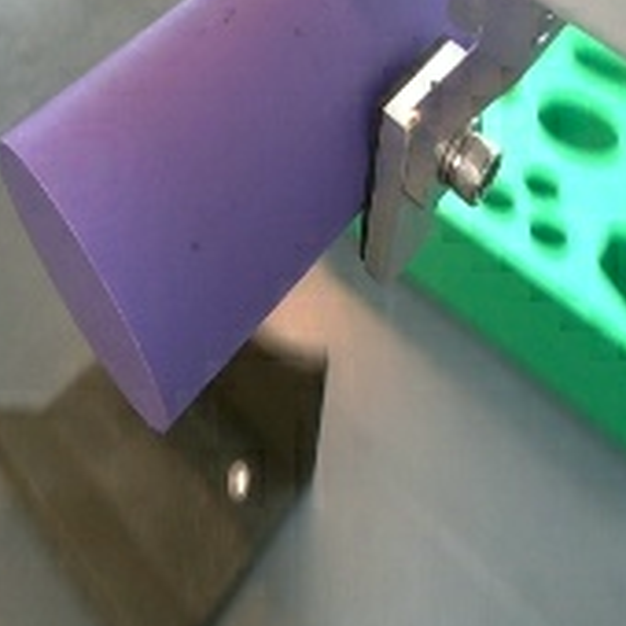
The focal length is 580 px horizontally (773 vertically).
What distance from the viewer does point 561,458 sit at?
1.019 feet

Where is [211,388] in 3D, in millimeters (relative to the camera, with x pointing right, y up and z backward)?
(-54, -30, -304)

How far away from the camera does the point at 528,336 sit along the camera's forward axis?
0.33 meters

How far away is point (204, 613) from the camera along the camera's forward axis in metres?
0.25

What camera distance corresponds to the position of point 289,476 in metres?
0.28

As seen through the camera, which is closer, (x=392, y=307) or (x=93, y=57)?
(x=392, y=307)

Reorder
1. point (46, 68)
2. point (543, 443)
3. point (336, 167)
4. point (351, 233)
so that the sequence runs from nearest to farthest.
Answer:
1. point (336, 167)
2. point (543, 443)
3. point (351, 233)
4. point (46, 68)

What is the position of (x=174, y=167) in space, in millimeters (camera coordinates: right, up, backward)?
(-26, 20, -105)

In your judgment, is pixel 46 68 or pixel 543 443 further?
pixel 46 68

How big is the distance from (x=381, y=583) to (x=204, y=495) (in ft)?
0.29

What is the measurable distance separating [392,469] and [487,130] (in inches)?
7.06

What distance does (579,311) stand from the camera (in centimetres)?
29.8

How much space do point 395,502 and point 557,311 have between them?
0.11 meters

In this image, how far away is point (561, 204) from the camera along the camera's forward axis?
33.7cm

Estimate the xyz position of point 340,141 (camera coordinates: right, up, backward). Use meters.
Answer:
(0.006, 0.028, -0.123)

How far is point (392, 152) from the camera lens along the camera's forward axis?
0.12 metres

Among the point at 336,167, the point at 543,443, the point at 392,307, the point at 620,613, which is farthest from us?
the point at 392,307

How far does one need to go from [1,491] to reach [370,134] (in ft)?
0.78

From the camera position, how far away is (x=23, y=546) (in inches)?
10.29

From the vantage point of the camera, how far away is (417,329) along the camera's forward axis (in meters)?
0.35

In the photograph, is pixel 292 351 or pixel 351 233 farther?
pixel 351 233

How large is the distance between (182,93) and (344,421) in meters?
0.22

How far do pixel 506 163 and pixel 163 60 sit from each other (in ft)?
0.94
